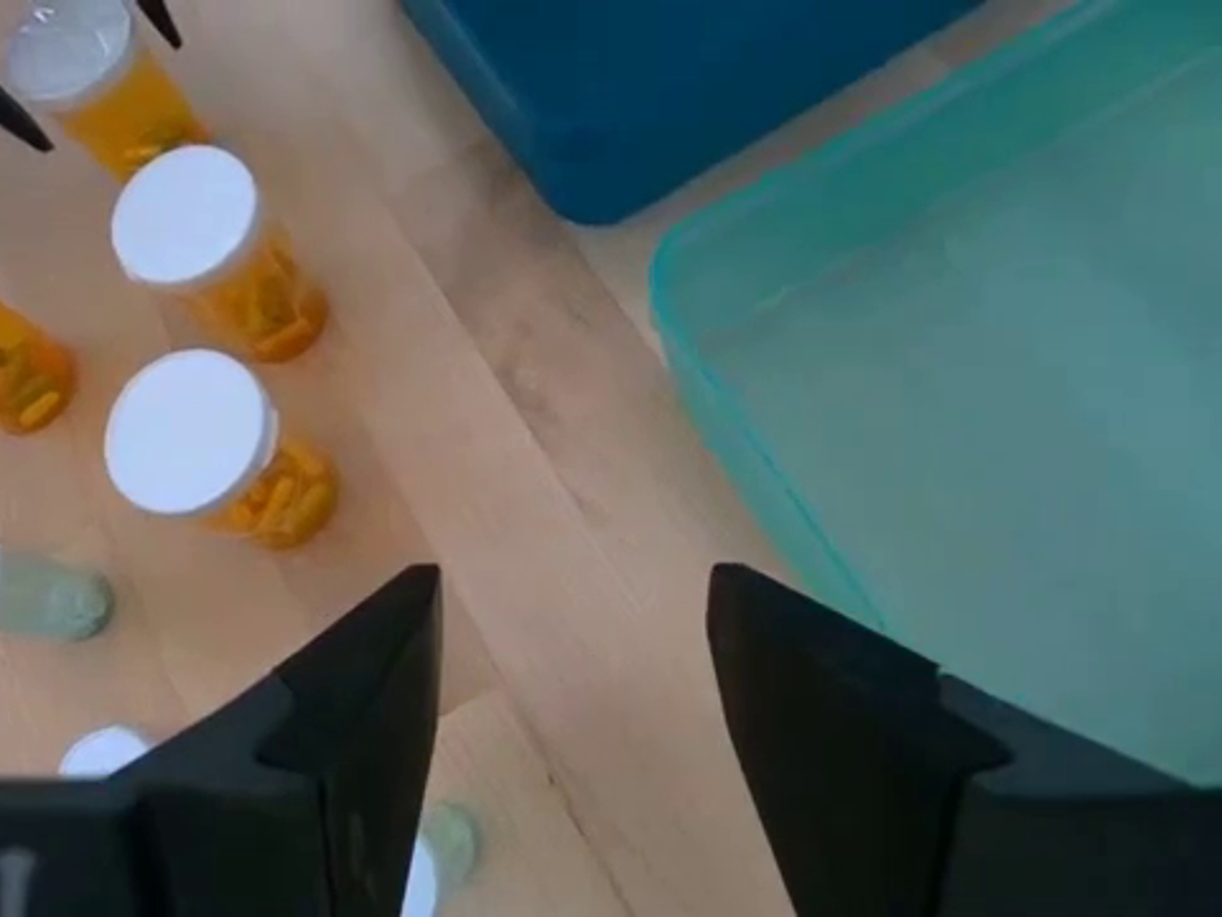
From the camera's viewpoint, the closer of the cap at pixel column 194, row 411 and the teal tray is the cap.
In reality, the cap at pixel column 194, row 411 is 4.3 centimeters wide.
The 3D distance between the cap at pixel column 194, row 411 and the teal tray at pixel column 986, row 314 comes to 22.9 centimeters.
